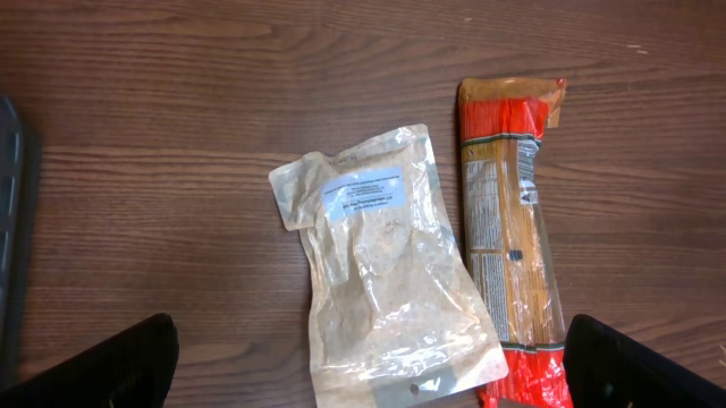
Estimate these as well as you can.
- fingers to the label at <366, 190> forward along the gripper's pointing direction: 21 cm.
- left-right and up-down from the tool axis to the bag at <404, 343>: Right 3 cm / down 16 cm.
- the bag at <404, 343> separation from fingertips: 22 cm.
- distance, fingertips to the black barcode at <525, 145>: 27 cm.
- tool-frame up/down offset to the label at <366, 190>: Down 5 cm.
